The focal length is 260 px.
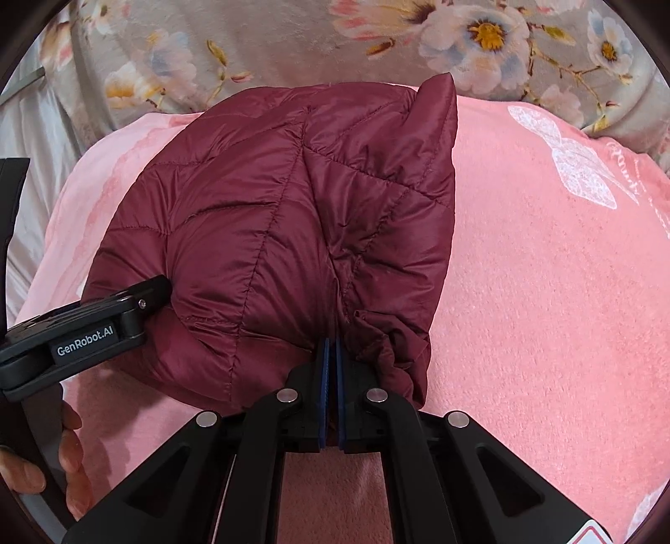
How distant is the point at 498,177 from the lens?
21.4 centimetres

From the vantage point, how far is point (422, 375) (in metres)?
0.100

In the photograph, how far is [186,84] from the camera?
35.1 centimetres

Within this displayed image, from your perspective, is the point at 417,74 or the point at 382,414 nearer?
the point at 382,414

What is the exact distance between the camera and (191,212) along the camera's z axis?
129 millimetres

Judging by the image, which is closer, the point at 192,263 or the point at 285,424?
the point at 285,424

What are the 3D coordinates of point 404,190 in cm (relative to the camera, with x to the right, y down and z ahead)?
(2.9, -3.9, 10.5)

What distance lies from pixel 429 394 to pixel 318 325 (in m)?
0.065

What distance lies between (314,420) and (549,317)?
0.515ft

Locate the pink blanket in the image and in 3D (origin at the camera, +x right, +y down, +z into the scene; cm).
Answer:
(544, 293), at (14.3, 0.9, 13.6)

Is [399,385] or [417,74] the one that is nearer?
[399,385]

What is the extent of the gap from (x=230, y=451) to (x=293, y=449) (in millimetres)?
19

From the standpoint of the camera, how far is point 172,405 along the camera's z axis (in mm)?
121

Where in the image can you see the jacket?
(272, 230)

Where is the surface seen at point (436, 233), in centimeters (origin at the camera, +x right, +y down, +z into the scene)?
(4.2, -2.0, 10.3)

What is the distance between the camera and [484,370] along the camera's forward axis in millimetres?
116

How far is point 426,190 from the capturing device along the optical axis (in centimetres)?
10.4

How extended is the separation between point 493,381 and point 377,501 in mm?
84

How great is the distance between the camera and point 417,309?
101 millimetres
